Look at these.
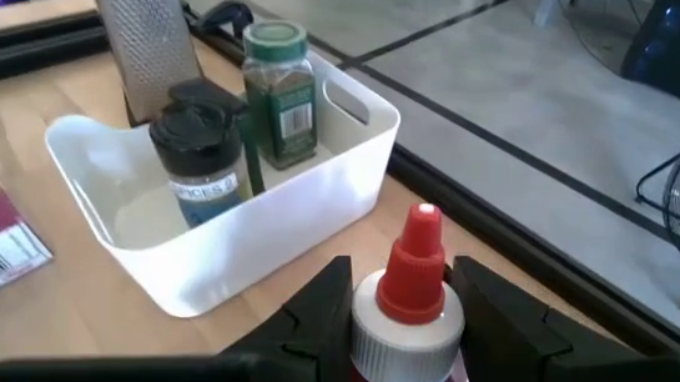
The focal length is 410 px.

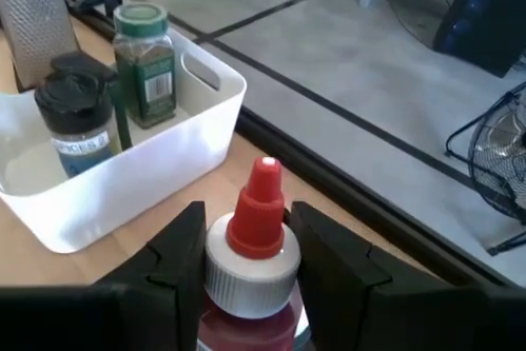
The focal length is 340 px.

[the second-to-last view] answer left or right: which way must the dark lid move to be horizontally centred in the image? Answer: right
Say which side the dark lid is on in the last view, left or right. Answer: left
